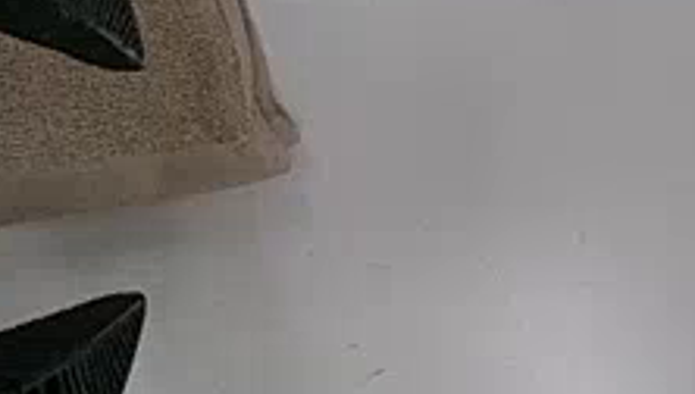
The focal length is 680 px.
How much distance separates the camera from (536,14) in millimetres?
321

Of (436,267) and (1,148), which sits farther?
(436,267)

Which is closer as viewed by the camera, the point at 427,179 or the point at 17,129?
the point at 17,129

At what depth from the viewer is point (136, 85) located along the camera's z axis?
24.0 cm

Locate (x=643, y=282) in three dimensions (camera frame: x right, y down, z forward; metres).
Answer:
(0.134, 0.039, 0.299)

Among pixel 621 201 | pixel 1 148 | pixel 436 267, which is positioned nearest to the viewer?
pixel 1 148

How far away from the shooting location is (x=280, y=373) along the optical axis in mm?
235

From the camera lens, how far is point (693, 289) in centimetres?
30.8

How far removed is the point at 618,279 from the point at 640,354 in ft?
0.109

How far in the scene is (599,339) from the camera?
0.930 ft

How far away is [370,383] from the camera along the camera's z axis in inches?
9.64

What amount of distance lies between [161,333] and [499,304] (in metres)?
0.129

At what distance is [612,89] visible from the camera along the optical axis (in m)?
0.325

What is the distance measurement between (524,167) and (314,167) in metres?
0.096

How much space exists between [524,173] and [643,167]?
7.0cm

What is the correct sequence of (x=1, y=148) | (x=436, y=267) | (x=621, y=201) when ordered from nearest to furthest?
(x=1, y=148) < (x=436, y=267) < (x=621, y=201)

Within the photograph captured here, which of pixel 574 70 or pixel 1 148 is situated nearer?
pixel 1 148

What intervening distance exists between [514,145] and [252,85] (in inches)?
4.70

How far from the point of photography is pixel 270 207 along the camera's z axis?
25.0cm

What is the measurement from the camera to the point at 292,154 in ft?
0.850

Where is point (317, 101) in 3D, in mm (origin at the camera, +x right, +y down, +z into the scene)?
(-11, -38, 268)

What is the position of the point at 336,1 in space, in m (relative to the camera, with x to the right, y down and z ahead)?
(-0.004, -0.082, 0.285)

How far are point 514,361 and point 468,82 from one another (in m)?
0.120
